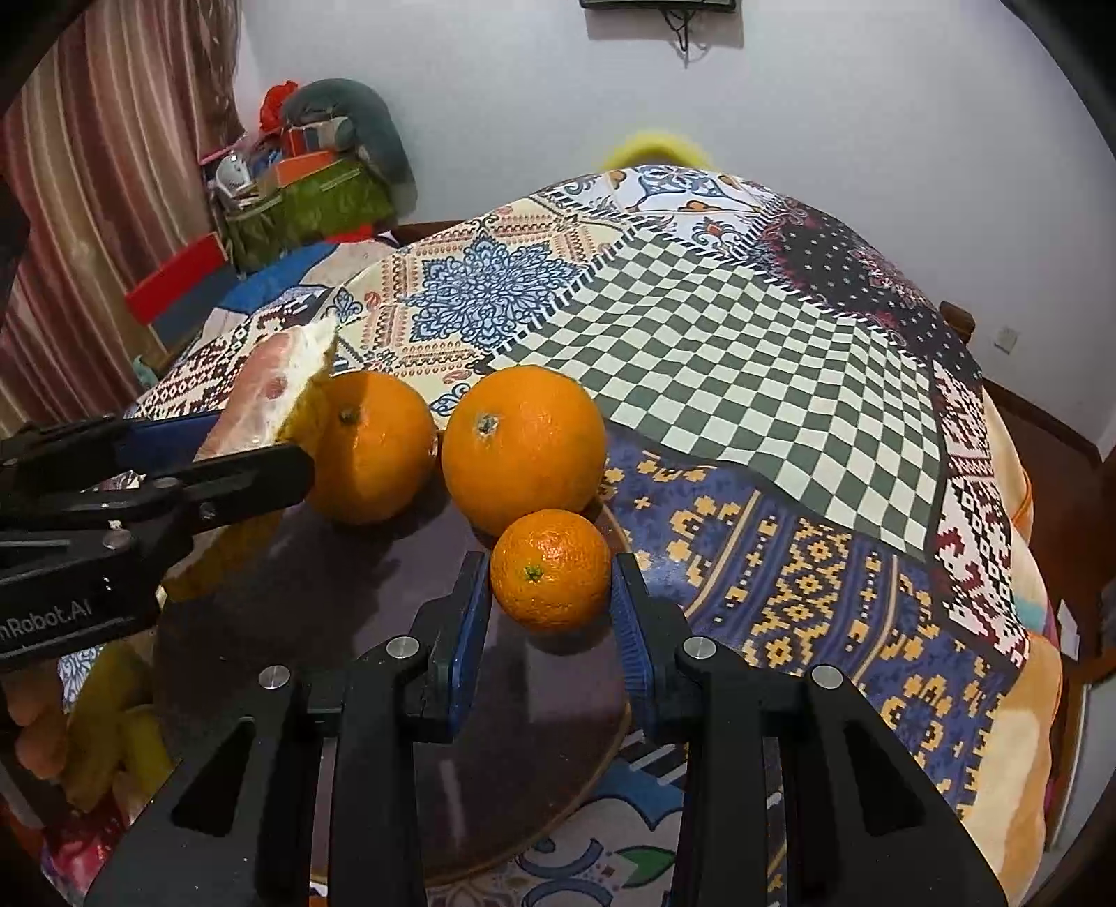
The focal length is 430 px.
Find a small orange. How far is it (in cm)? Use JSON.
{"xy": [551, 568], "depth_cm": 10.6}
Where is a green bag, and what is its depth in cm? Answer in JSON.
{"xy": [300, 202], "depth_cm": 103.6}
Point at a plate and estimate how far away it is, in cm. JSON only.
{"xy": [488, 767], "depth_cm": 9.8}
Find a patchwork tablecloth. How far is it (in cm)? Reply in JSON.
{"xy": [732, 362], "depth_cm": 22.9}
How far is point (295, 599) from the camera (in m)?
0.153
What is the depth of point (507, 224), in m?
0.335
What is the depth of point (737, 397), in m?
0.210
